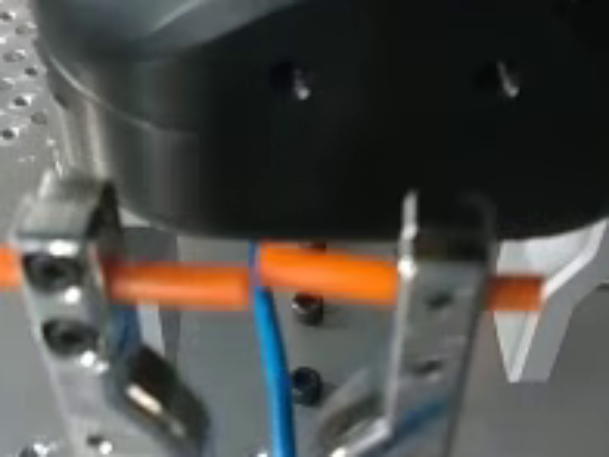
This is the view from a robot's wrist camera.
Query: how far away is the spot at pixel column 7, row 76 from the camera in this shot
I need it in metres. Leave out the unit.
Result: 0.376
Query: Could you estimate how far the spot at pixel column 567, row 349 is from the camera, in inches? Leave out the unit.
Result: 10.7
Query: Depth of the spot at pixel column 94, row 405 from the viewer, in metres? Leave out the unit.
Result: 0.074
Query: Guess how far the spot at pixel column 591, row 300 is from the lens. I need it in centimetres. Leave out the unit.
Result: 28.8
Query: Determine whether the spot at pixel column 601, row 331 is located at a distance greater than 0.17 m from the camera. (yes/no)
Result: Yes
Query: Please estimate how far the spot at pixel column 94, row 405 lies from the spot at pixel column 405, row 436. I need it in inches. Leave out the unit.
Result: 1.0
